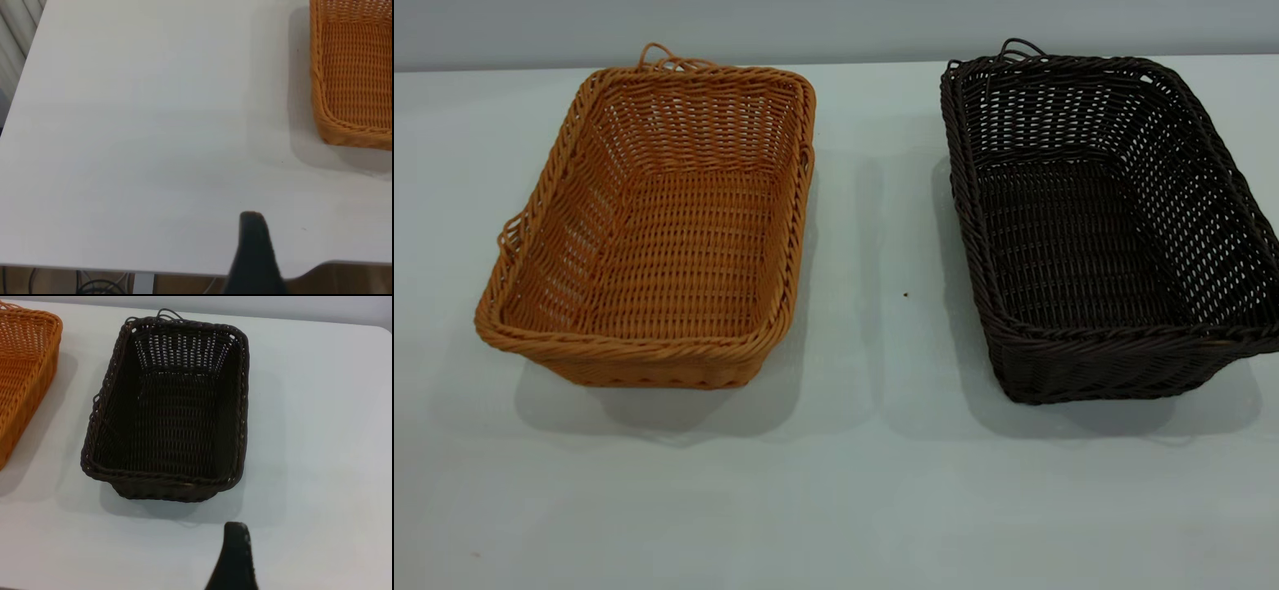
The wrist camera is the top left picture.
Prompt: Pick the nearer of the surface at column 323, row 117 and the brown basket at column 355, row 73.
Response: surface at column 323, row 117

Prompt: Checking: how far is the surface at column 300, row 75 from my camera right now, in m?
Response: 0.587

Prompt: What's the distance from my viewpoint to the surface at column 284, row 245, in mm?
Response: 466

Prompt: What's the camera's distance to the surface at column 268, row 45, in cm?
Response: 61.5

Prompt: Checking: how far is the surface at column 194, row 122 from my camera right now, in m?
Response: 0.548

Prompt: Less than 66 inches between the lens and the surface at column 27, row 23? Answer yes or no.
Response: Yes

